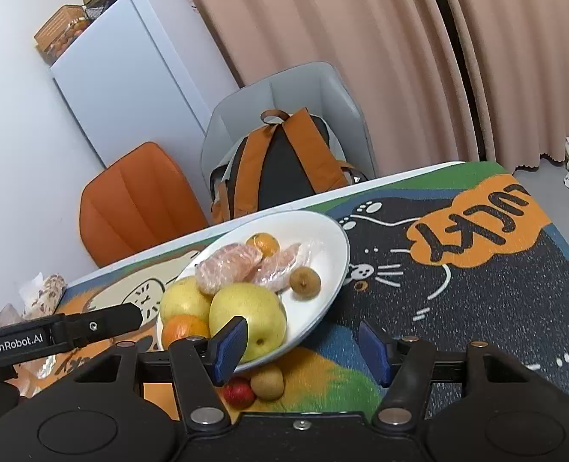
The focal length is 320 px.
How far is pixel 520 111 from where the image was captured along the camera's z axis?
1.14 m

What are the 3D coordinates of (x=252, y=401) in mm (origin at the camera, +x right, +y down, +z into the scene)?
(-26, 129, 218)

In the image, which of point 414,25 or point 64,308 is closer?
point 64,308

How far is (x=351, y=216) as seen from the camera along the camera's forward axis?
36.9 cm

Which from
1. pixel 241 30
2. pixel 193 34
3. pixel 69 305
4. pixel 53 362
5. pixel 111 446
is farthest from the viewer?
pixel 241 30

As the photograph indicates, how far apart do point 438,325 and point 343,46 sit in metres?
1.31

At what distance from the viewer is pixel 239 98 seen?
83.0cm

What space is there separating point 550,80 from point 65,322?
1.83 m

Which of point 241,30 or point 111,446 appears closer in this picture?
point 111,446

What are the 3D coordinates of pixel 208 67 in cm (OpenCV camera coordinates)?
(-30.2, -64.1, 110.6)

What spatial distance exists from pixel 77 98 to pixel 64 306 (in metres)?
0.87

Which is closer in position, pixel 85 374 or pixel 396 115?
pixel 85 374

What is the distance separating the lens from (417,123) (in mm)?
1322

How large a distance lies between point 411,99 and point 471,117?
324 mm

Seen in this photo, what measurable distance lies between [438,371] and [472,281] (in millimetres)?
172

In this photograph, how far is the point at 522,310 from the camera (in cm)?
17.6

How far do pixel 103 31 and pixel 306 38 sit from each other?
33.00 inches

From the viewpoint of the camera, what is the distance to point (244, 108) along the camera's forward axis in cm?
82.4

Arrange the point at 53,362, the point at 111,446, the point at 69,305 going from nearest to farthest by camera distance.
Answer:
the point at 111,446 < the point at 53,362 < the point at 69,305

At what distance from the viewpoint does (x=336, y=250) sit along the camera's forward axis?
0.28 metres

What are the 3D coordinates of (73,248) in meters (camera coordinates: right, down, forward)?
(-0.768, 0.055, 0.972)

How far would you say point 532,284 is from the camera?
0.609ft

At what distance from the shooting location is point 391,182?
1.295ft
